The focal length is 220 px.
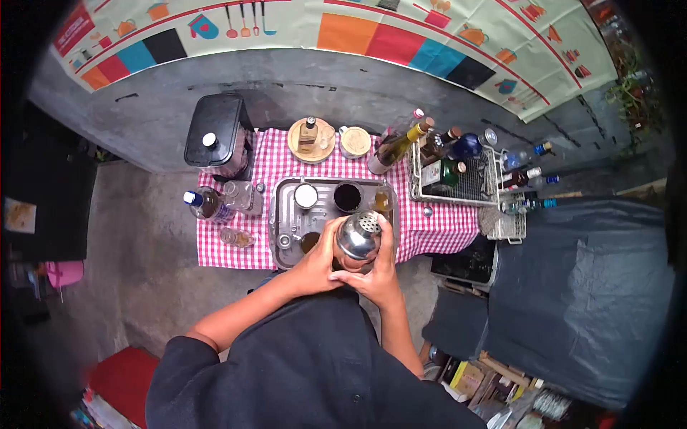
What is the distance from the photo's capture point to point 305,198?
1.961 ft

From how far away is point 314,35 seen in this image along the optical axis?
340mm

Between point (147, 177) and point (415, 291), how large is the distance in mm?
2344

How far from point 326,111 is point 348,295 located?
55.1 cm

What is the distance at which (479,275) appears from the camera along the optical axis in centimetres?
104.0

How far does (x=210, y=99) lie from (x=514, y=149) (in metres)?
1.156

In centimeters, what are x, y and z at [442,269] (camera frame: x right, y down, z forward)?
(66.5, 36.6, 135.7)

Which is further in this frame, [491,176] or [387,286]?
[491,176]

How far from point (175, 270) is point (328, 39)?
161.5cm

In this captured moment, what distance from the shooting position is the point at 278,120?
694 millimetres

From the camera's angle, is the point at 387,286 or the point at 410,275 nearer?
the point at 387,286

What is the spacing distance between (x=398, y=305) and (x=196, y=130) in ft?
1.934

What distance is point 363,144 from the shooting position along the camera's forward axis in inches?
27.72

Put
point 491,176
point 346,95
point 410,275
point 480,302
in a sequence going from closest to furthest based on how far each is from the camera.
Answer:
point 346,95, point 491,176, point 480,302, point 410,275

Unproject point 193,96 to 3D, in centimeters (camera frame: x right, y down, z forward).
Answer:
(-44.9, -35.6, 47.1)

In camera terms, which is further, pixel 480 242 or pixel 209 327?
pixel 480 242

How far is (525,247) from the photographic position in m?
0.796

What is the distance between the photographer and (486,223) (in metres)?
0.763

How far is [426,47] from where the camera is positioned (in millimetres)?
345

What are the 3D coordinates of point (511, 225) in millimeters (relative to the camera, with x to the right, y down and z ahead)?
(832, 52, 867)

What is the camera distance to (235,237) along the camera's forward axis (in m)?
0.513

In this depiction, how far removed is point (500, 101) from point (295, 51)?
0.583 m

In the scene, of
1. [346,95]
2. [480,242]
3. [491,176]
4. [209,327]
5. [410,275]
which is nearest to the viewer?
[209,327]
